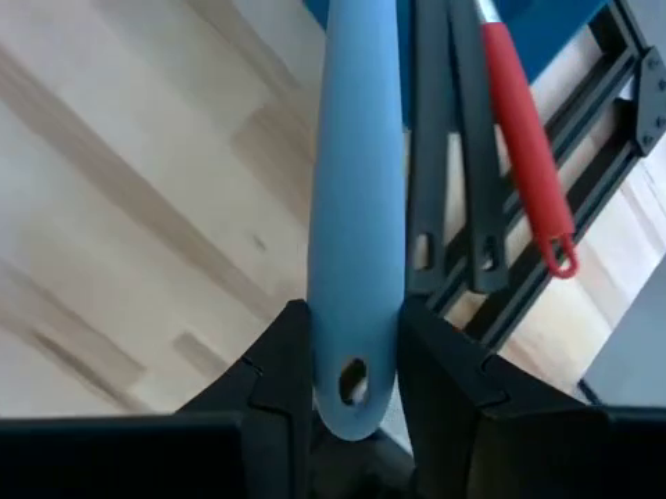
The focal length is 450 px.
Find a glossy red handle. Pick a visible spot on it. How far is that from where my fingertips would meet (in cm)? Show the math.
Where the fingertips would meet: at (360, 324), depth ≈ 10.9 cm
Glossy red handle: at (523, 146), depth ≈ 21.9 cm
Ahead = object depth − fingertip depth = 21.9 − 10.9 = 11.0 cm
Right of the fingertips ≈ 9.0 cm
Down from the fingertips ≈ -6.8 cm
Total distance = √(ahead² + right² + down²) = √(11.0² + 9.0² + (-6.8)²) = 15.8 cm
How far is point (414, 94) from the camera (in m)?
0.207
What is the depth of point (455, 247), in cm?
30.0
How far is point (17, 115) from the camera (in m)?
0.210
